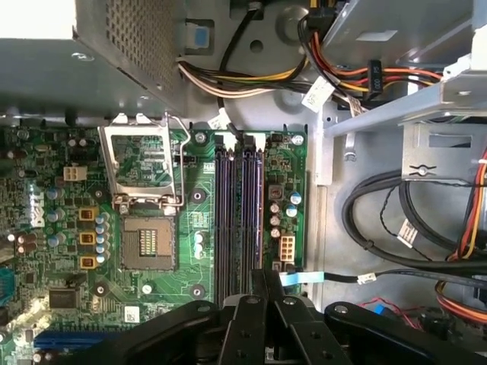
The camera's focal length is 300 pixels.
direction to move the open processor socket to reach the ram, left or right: right
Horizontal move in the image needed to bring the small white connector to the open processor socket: left.
